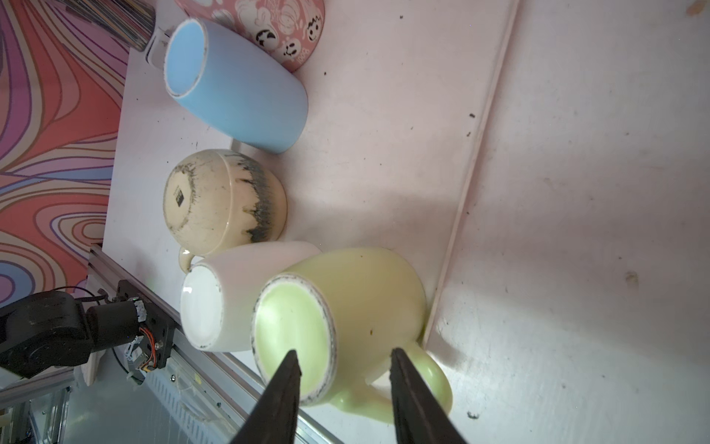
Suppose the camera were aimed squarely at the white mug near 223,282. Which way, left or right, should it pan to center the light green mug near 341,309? right
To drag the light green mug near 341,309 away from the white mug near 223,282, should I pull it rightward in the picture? yes
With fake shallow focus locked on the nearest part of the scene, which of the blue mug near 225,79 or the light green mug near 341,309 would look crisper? the light green mug
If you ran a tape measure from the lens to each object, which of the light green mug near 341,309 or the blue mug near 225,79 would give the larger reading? the blue mug
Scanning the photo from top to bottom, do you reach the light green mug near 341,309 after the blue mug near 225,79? yes
